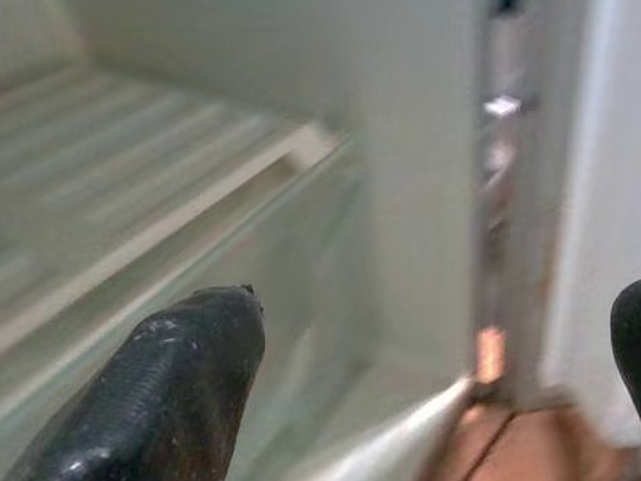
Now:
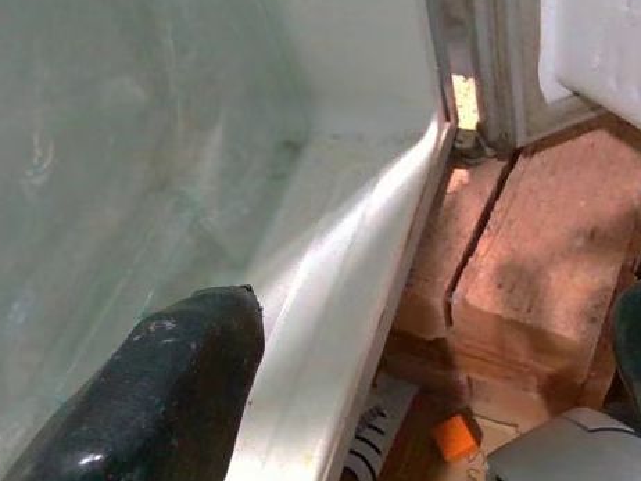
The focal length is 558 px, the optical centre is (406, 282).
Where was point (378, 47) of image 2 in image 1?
[437, 320]
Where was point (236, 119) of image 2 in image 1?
[328, 346]
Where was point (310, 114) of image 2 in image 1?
[376, 344]
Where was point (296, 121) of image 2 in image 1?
[365, 347]
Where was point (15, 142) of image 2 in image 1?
hidden
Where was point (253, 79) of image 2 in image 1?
[347, 320]
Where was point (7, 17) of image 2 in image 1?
hidden
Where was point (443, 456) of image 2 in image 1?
out of view
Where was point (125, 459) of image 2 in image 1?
on the gripper
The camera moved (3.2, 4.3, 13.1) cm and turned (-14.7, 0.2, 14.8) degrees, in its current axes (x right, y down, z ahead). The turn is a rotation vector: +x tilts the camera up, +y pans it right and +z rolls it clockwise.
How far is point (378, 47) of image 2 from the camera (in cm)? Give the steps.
Same point in image 1: (437, 320)
Lens distortion: small
With the camera's turn undone = (437, 320) rotated by (14.7, -0.2, -14.8) degrees = (426, 168)
Parallax in y = 168 - 47 = 121 px
Pixels from centre = 168 - 282 = -114 px
Depth = (focal length * move down - pixels from centre * move ahead) / parallax = (558 * 4.3 - (-114) * 13.1) / 121 = (2399.4 - (-1493.4)) / 121 = 3892.8 / 121 = 32.2 cm
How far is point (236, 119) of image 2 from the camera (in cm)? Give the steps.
Same point in image 1: (328, 346)
Lens distortion: small
With the camera's turn undone = (328, 346) rotated by (14.7, -0.2, -14.8) degrees = (327, 222)
Parallax in y = 222 - 119 = 103 px
Pixels from centre = 222 - 282 = -60 px
Depth = (focal length * move down - pixels from centre * move ahead) / parallax = (558 * 4.3 - (-60) * 13.1) / 103 = (2399.4 - (-786)) / 103 = 3185.4 / 103 = 30.9 cm
